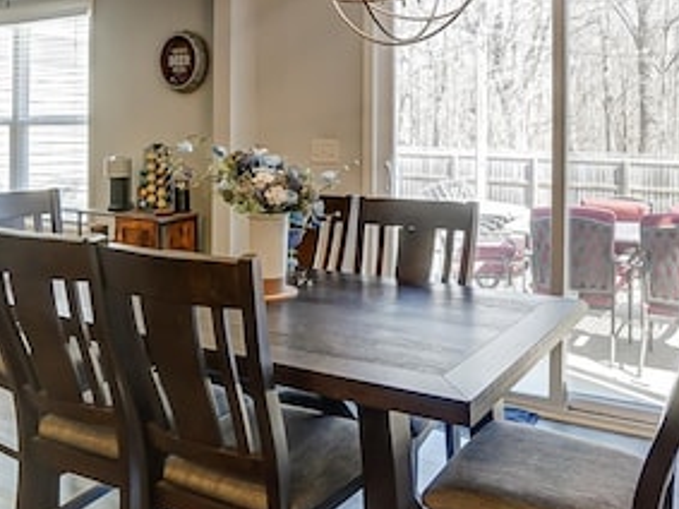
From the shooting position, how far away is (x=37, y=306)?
182 centimetres

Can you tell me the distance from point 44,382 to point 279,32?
101 inches

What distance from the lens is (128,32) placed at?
467 cm

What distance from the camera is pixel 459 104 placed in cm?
351

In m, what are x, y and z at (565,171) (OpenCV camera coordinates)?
(1.03, -0.38, 3.26)

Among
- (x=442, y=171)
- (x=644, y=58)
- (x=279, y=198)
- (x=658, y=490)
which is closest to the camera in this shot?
(x=658, y=490)

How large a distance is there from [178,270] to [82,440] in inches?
30.0

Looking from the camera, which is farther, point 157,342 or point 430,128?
point 430,128

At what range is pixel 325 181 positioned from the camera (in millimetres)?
2584

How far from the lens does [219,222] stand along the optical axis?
4.18 m

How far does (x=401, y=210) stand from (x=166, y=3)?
2.59 metres

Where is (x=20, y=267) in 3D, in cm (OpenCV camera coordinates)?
(-77, 2, 181)

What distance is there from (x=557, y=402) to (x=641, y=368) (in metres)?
0.40

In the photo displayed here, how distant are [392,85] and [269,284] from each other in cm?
174

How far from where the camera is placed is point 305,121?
397cm

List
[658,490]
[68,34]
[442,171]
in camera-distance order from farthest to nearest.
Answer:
[68,34], [442,171], [658,490]

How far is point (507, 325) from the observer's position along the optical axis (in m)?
2.01

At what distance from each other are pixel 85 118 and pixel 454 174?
2.83 metres

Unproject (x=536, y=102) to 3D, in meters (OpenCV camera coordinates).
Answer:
(0.92, -0.71, 3.29)

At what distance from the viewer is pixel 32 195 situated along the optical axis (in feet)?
9.96

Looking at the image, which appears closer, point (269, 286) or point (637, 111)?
point (269, 286)

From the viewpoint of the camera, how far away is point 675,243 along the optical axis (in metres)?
3.10

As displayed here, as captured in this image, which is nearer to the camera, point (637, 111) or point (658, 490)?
point (658, 490)
